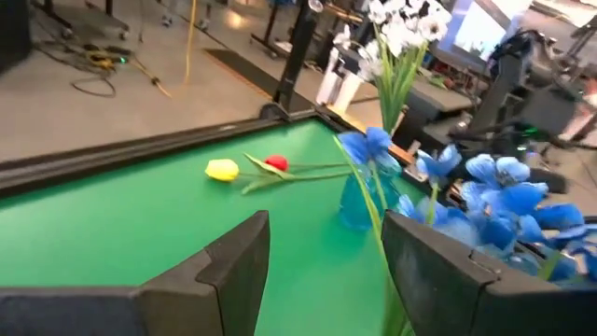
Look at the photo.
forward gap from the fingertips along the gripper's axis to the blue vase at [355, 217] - 347 mm
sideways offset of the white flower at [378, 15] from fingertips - right by 89 mm
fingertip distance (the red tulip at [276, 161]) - 450 mm
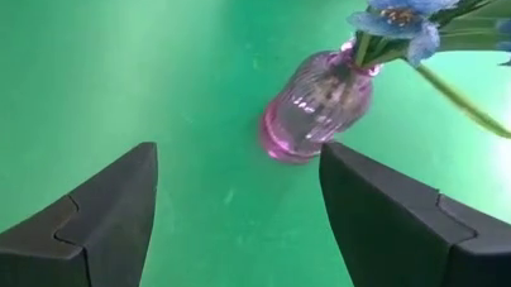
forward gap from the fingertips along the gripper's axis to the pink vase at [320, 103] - 183 mm
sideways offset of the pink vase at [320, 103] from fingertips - right by 70 mm
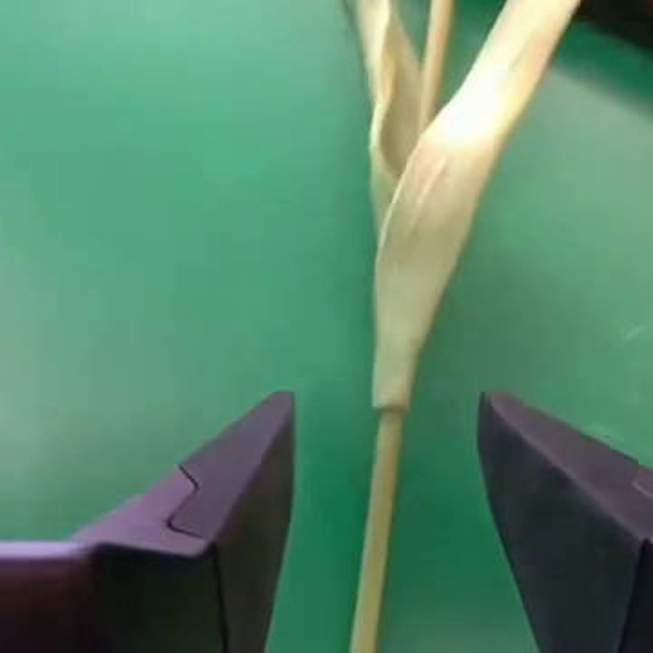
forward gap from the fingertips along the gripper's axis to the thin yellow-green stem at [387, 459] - 12 mm
